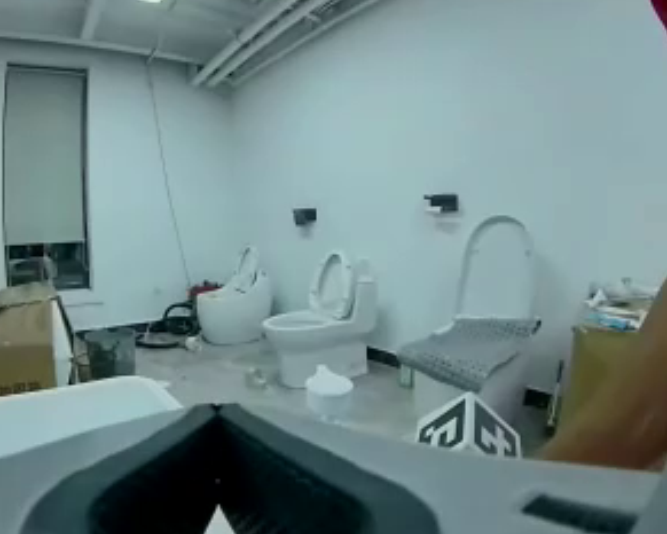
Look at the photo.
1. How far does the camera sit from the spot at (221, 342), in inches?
110.1 in.
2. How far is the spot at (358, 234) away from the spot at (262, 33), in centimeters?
195.2 cm.
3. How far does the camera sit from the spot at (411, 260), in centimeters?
246.9 cm.
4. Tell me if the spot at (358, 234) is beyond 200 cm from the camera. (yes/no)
Yes.
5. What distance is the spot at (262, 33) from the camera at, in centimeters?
264.9 cm.
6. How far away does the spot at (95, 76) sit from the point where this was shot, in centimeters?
250.6 cm.
